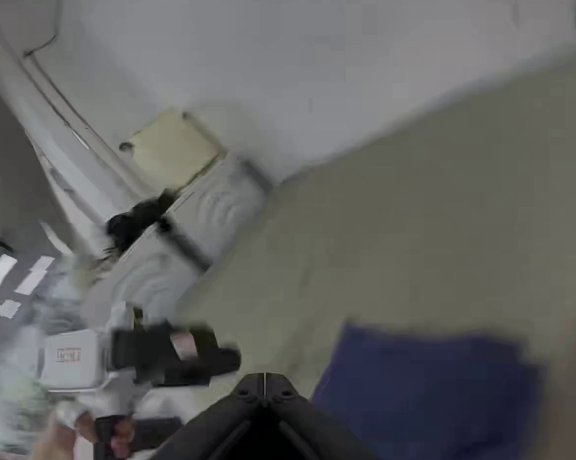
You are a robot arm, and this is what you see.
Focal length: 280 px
1. depth from camera for the point at 487,99
Answer in centimetres.
55.4 cm
2. Next, the distance between the point at 444,82 and the point at 487,99. Answer in centimetres.
37.4 cm
3. Find the real distance, not the image one, between the point at 380,93 and the point at 433,34. Answer in centimetres.
34.1 cm
4. The point at 444,82 — depth? Answer in centimetres.
85.2 cm
5. Compared to the point at 363,301, how much farther from the lens is the point at 380,93? Answer in centimetres.
66.7 cm
